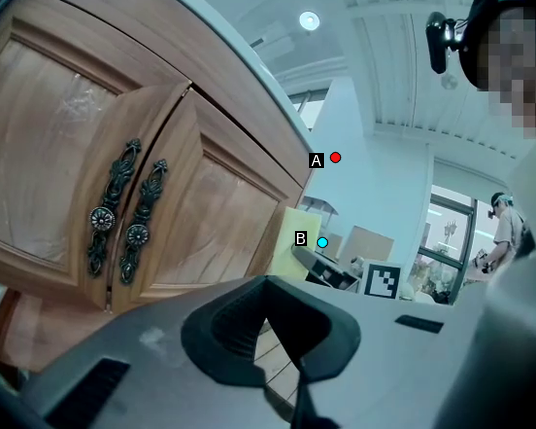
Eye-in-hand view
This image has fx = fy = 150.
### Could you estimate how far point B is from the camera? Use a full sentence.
Measured from the camera, point B is 2.16 m away.

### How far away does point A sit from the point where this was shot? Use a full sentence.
Point A lies at roughly 2.47 m from the camera.

